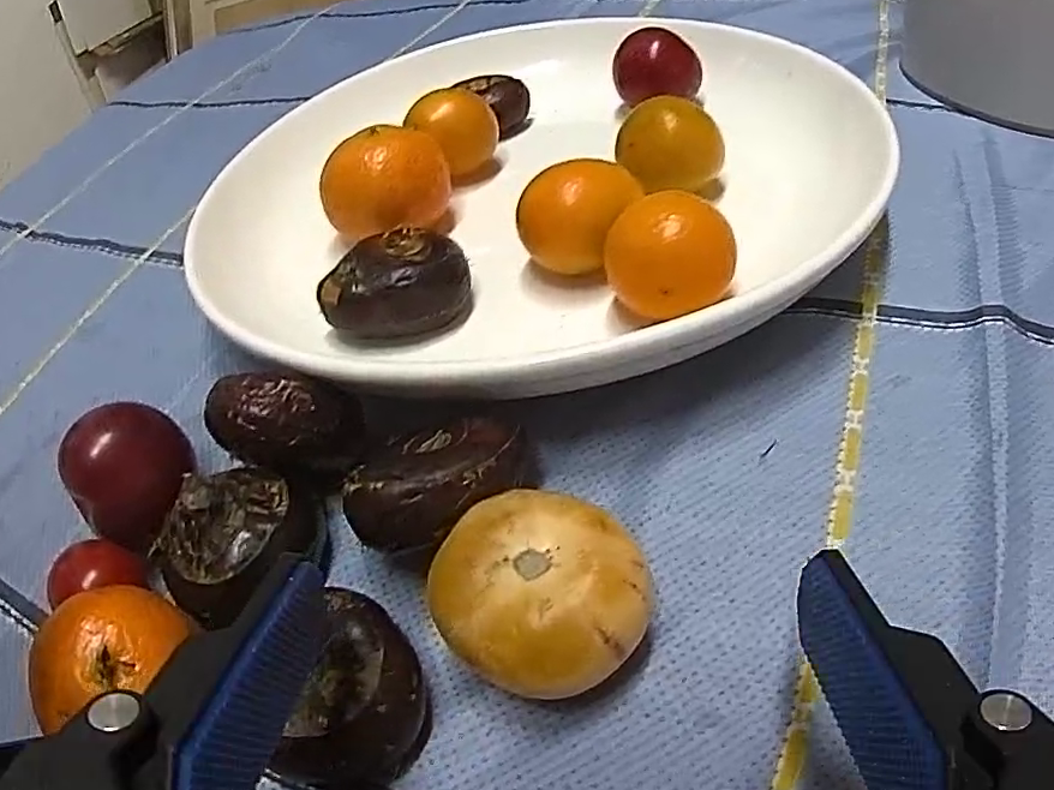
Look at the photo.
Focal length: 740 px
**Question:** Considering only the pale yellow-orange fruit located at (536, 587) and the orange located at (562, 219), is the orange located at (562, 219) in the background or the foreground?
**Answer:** The background.

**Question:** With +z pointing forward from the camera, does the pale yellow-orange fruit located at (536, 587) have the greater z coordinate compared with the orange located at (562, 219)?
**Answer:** No.

